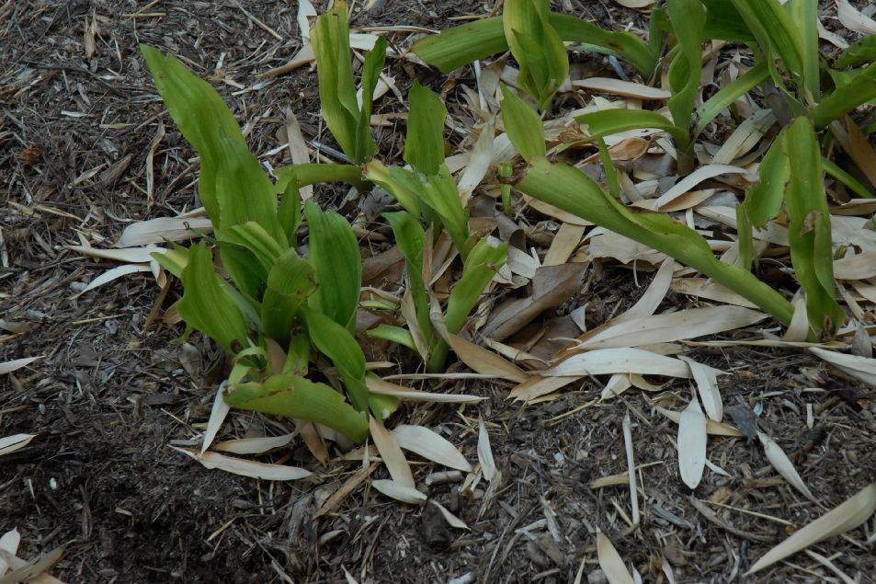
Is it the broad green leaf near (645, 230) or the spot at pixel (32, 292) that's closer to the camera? broad green leaf near (645, 230)
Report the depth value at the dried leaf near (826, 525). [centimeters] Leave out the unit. 96.4
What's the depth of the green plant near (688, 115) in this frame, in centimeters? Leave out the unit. 118.0
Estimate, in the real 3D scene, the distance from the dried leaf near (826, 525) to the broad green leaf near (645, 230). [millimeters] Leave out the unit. 234
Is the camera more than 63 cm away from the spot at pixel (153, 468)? yep
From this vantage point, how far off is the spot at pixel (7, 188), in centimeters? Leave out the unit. 126.4
